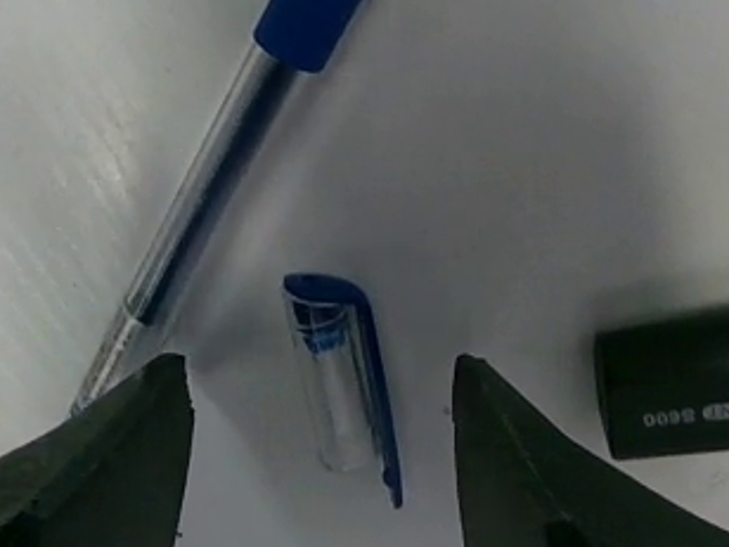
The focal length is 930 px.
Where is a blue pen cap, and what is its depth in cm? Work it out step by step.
Pixel: (330, 318)
Opposite edges: (306, 398), (383, 382)
Apparent size = sqrt((383 - 306)^2 + (398 - 382)^2) = 79 px
Actual size: about 1.3 cm
Depth = focal length * actual size / apparent size = 930 * 1.3 / 79 = 15.3 cm
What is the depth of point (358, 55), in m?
0.126
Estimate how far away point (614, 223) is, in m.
0.140
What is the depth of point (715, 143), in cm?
13.3
